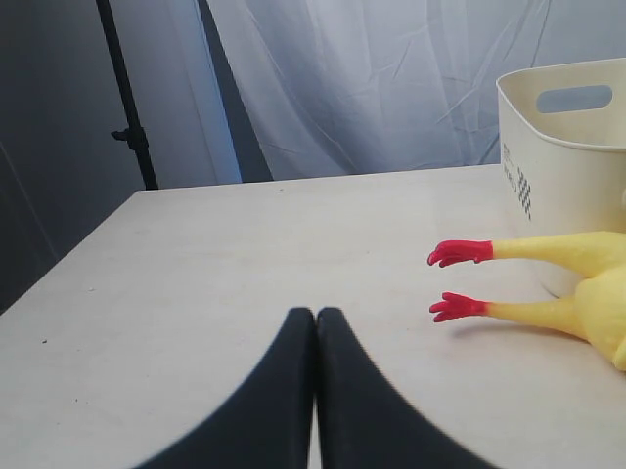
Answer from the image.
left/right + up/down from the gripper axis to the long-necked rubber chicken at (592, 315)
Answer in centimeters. right: 18.2 centimeters and down: 10.3 centimeters
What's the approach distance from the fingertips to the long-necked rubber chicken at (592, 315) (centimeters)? 17.4 centimeters
